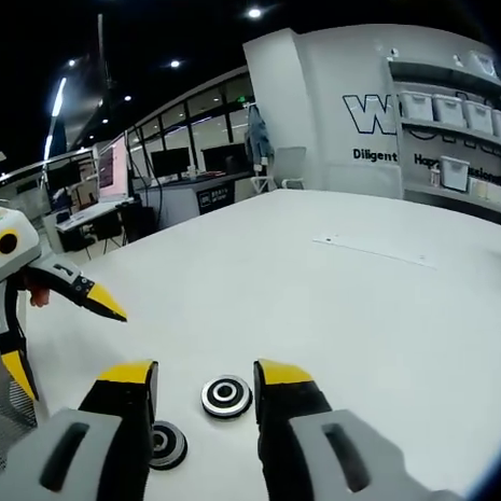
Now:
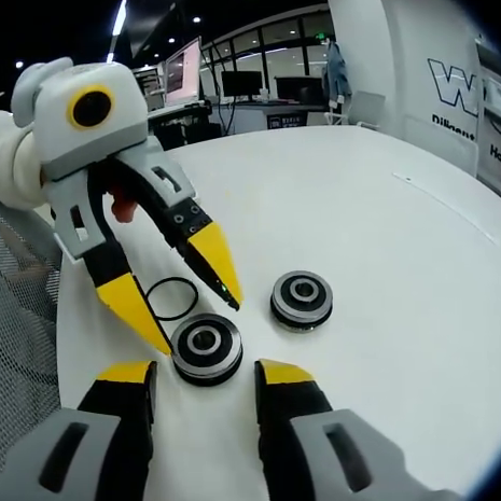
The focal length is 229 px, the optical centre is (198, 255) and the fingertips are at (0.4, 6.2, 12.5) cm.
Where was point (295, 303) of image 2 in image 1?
[220, 402]
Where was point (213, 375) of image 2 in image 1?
[168, 462]
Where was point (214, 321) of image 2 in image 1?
[161, 426]
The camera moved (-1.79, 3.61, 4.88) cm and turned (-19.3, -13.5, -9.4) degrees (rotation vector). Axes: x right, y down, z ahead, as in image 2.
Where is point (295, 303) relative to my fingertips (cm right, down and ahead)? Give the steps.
In image 1: (220, 402)
Lens distortion: too large to triangulate
Depth by eye ≈ 13.2 cm
Right of the camera ≈ 6.1 cm
Down from the camera ≈ 3.0 cm
Offset = (right, down, depth) - fingertips = (6.1, 3.0, 13.2) - (0.4, 6.2, 12.5) = (5.7, -3.2, 0.7) cm
Would closing now pinch that exact spot? no
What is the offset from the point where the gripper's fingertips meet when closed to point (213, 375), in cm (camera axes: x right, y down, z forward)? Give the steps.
In image 1: (168, 462)
Lens distortion: too large to triangulate
Depth by eye ≈ 10.9 cm
Right of the camera ≈ 0.8 cm
Down from the camera ≈ 6.3 cm
Offset = (right, down, depth) - fingertips = (0.8, 6.3, 10.9) - (0.4, 6.2, 12.5) = (0.4, 0.1, -1.6) cm
Would closing now pinch that exact spot? yes
